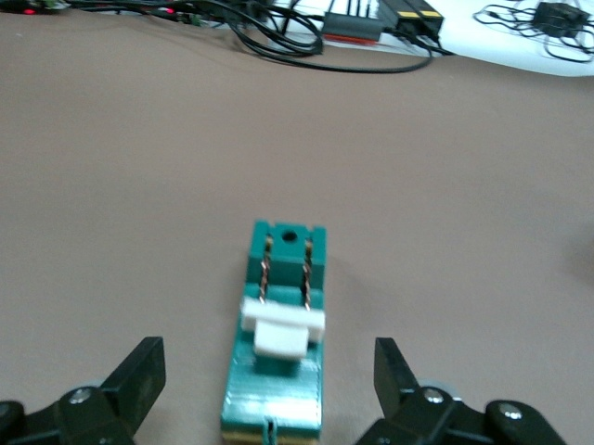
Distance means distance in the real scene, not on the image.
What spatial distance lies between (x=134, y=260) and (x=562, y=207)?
1.134 ft

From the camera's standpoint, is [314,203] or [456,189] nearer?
[314,203]

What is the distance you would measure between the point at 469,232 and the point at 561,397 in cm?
12.2

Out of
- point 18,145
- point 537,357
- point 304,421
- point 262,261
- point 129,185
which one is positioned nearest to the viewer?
point 304,421

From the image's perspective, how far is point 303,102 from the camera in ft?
1.30

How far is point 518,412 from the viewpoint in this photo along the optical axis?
0.312ft

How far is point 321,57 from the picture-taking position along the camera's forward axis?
19.02 inches

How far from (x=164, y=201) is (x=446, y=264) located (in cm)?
21.1

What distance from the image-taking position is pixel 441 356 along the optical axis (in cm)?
20.4

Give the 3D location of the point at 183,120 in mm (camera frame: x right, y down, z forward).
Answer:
(-113, -103, 349)

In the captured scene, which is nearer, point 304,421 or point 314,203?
point 304,421

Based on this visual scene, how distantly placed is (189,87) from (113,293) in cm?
26.6

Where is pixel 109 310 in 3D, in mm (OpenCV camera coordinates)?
(-109, 48, 206)

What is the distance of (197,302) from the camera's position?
0.704 ft

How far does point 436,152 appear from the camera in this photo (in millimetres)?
349

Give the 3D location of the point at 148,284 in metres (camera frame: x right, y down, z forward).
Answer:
(-0.093, 0.036, 0.220)

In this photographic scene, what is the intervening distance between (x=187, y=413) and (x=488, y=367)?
0.16m

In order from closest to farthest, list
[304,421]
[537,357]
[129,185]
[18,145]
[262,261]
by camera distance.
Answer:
1. [304,421]
2. [262,261]
3. [537,357]
4. [129,185]
5. [18,145]

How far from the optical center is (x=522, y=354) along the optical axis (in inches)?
8.21

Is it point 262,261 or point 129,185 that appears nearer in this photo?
point 262,261

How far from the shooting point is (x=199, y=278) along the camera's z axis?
0.742 feet

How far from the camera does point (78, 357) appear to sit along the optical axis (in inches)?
7.33

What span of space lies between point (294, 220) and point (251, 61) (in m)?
0.28
